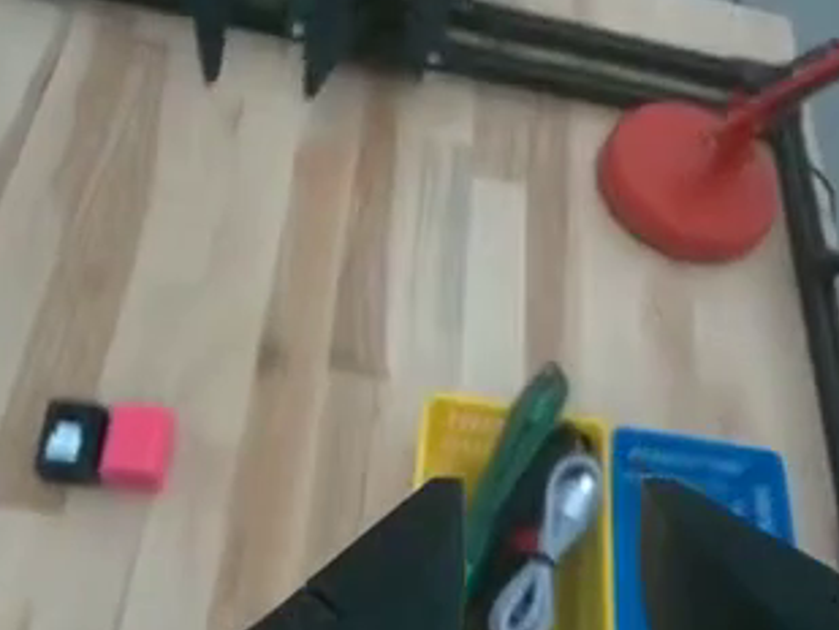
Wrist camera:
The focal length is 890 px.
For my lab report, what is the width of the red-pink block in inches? about 1.3 inches
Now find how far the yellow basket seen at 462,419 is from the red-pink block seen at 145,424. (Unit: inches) about 7.0 inches
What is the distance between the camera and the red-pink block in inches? about 19.0 inches
